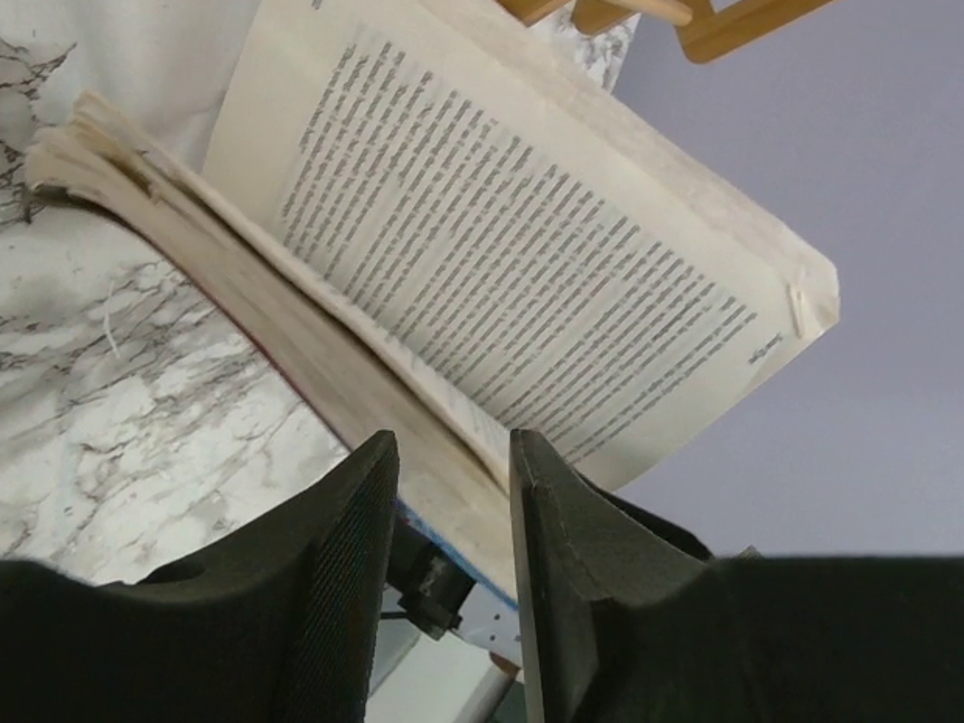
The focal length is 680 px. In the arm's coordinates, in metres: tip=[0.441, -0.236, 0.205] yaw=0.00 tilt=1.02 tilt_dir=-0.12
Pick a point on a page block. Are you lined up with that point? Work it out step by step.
Page block: pixel (442, 443)
Where the gripper would land, going straight down: (317, 366)
Error right in the picture ≈ 0.002 m
Error up in the picture ≈ -0.011 m
Picture right, in the arm's axes = (cos(yaw), sin(yaw)) = (cos(0.00), sin(0.00)) = (1.000, 0.000)
Picture up, in the arm's axes = (-sin(yaw), cos(yaw)) = (0.000, 1.000)
Move = error right * picture right + error up * picture up = 0.002 * (1.000, 0.000) + (-0.011) * (0.000, 1.000) = (0.002, -0.011) m
Goal = tip + move = (0.441, -0.236) + (0.002, -0.011) = (0.443, -0.247) m
Distance to move = sqrt(0.002^2 + (-0.011)^2) = 0.011 m
Lined up (within 0.02 m)? 0.011 < 0.02, so yes
